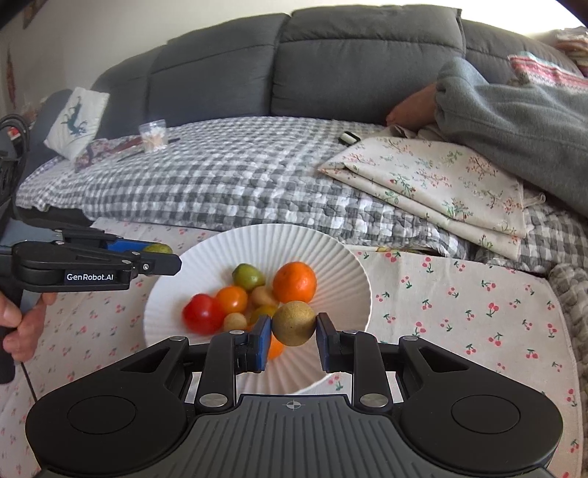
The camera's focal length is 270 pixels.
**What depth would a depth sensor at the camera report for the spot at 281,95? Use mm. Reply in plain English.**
The spot at 281,95 has a depth from the camera of 761 mm.

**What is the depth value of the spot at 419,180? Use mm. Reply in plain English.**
Seen from the camera, the spot at 419,180 lies at a depth of 348 mm.

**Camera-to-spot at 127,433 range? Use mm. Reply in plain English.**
The z-distance from the camera to the spot at 127,433 is 40 mm.

